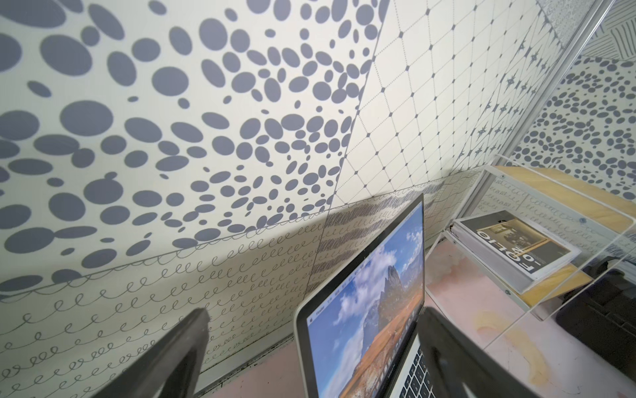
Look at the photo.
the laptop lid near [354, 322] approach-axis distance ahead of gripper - 7.8 cm
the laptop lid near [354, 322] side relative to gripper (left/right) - Right
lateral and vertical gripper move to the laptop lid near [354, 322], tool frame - 4.0 cm right, 11.4 cm down
